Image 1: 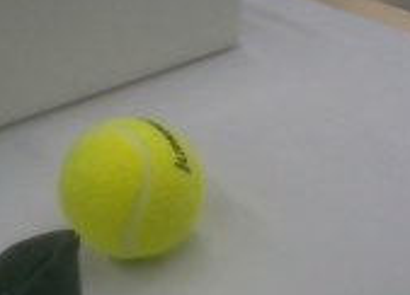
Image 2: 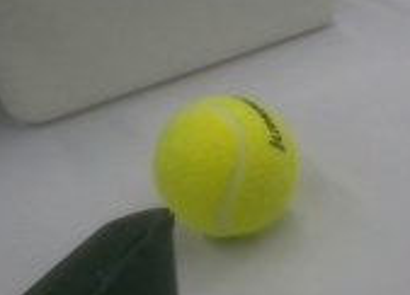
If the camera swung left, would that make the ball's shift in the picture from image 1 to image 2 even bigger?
Yes.
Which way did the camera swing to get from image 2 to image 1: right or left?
Right.
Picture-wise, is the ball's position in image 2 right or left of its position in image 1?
Right.
